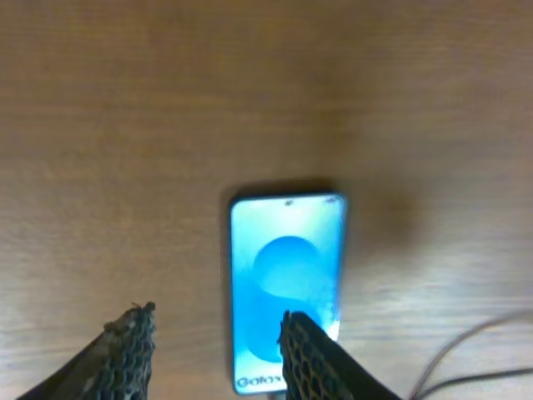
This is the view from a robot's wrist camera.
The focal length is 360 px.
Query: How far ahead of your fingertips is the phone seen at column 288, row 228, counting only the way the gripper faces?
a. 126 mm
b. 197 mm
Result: a
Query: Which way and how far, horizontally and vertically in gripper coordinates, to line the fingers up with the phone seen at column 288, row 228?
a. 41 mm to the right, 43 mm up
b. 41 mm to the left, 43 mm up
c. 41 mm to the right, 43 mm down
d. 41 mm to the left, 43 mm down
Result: c
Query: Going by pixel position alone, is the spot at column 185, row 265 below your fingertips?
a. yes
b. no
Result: b
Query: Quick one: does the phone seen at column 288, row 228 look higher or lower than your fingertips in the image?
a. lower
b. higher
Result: b
